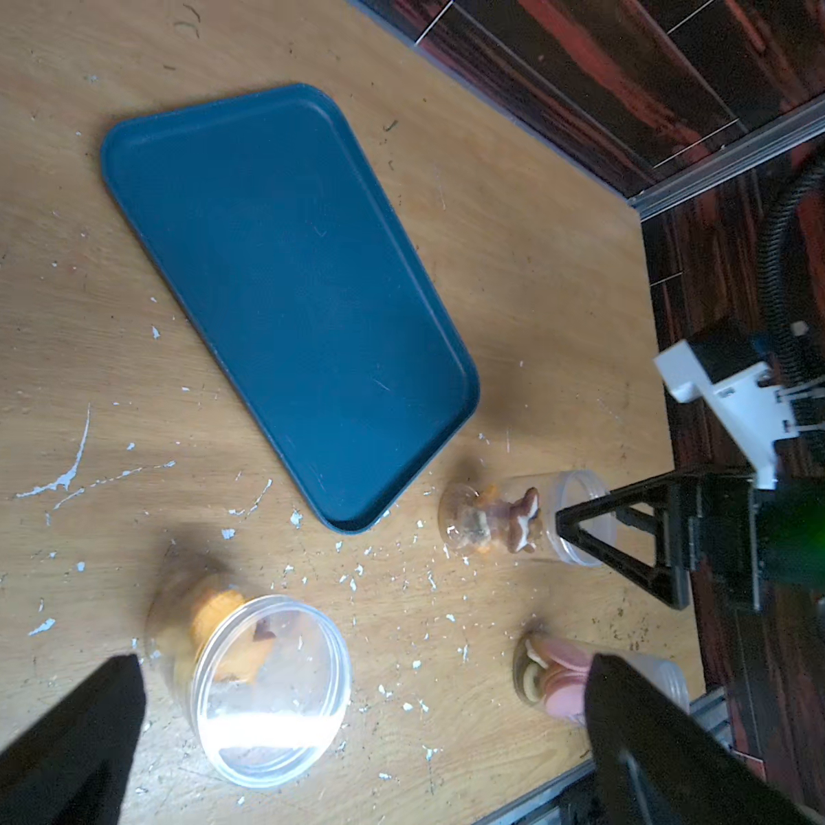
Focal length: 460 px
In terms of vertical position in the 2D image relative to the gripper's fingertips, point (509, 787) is further down.
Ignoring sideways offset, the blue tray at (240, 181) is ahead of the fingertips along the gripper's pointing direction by 0.33 m.
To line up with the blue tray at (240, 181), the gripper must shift left.
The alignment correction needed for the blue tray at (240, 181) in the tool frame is 0.09 m to the left and 0.08 m up.
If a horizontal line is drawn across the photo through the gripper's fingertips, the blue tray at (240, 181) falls above it.
